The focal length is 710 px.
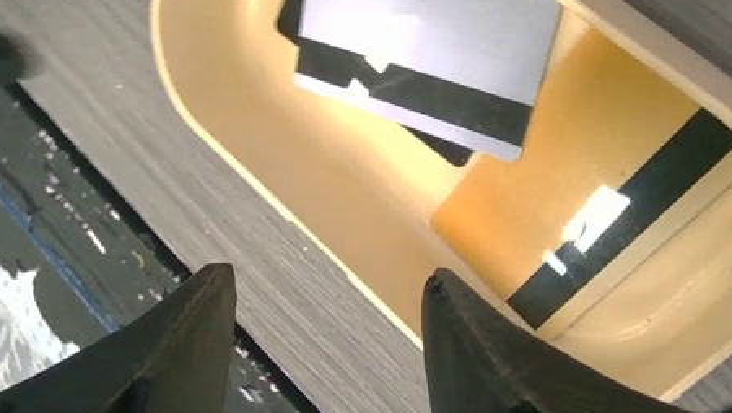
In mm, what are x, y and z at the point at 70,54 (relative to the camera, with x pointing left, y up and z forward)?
(137, 71, 320)

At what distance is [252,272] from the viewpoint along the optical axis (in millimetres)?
296

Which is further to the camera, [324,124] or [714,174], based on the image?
[324,124]

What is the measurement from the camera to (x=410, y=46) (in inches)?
8.68

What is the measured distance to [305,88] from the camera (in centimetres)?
24.7

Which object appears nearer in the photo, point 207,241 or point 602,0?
point 602,0

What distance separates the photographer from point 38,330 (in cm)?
39.7

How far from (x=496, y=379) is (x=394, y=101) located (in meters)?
0.153

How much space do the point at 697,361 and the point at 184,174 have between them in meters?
0.209

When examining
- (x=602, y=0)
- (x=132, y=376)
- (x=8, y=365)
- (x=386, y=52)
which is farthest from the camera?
(x=8, y=365)

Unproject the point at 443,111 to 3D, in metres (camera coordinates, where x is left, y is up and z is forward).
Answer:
(-0.024, 0.030, 0.221)

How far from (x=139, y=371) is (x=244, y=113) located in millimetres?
166

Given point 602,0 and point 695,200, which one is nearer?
point 602,0

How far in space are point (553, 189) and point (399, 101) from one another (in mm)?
56

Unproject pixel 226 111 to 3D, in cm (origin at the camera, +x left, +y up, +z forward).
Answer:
(4.8, 3.3, 23.9)

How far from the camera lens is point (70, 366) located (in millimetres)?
90

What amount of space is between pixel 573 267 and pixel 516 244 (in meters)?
0.018

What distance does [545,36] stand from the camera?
0.198 m

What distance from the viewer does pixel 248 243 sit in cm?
29.2

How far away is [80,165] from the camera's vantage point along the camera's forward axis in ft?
1.124

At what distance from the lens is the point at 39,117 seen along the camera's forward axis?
0.351 m

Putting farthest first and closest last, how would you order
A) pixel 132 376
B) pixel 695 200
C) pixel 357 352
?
pixel 357 352 > pixel 695 200 > pixel 132 376
